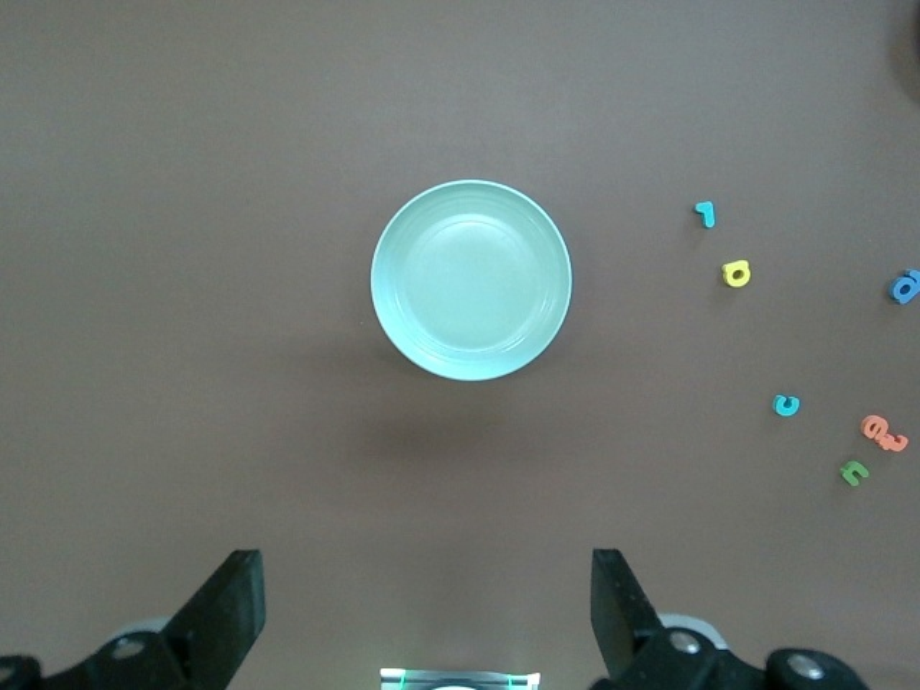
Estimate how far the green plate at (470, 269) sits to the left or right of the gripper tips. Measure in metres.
0.016 metres right
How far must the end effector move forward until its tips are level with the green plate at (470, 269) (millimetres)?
413 millimetres
